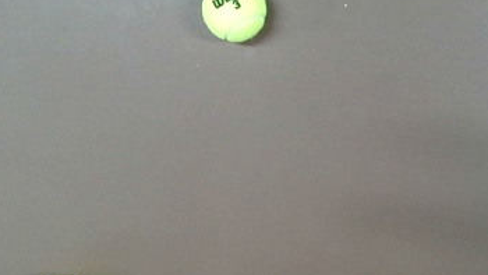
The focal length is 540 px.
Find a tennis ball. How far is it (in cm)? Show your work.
Pixel: (234, 6)
Opposite edges: (202, 9), (265, 9)
Span in pixels = 265 - 202 = 63 px
True span ≈ 6.6 cm
Depth = focal length · true span / span in pixels = 540 · 6.6 / 63 = 56.6 cm
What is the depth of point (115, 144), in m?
0.655
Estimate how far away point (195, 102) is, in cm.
64.0
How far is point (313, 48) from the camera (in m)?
0.622
